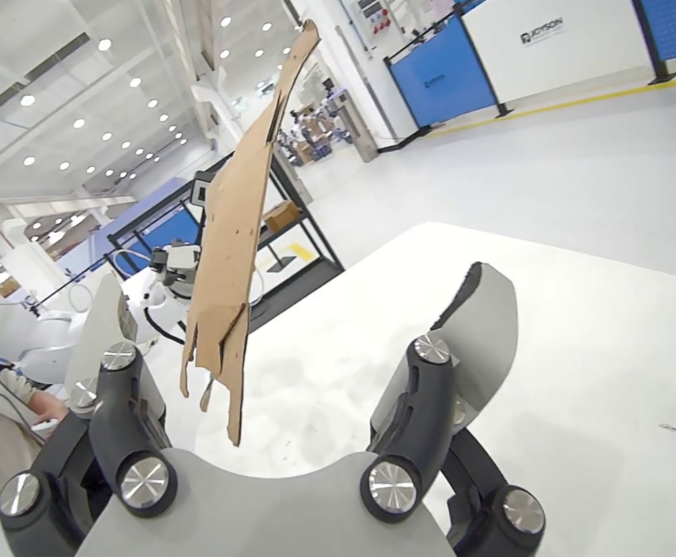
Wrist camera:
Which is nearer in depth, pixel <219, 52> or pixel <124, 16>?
Pixel <124, 16> is closest.
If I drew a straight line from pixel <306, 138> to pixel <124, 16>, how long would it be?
It's about 2.8 metres.
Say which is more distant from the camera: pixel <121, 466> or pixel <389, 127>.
I think pixel <389, 127>.
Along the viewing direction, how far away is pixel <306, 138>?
Its depth is about 5.1 metres.
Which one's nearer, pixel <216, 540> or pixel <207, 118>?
Pixel <216, 540> is in front.
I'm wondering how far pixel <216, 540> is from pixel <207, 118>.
Close to 6.0 metres.
